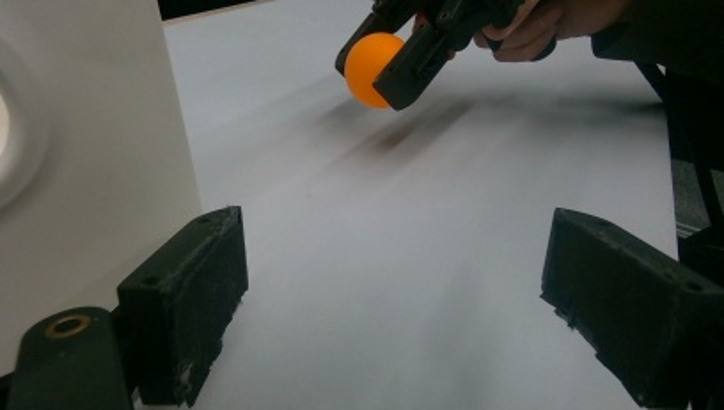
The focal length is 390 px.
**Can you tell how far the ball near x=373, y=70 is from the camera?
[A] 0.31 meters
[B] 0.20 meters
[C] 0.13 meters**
[B] 0.20 meters

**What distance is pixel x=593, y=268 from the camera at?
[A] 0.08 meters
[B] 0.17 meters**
[A] 0.08 meters

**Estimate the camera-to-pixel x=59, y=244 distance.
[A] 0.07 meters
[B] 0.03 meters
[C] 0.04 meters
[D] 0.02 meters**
[A] 0.07 meters

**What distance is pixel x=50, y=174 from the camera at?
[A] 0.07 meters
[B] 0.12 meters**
[A] 0.07 meters

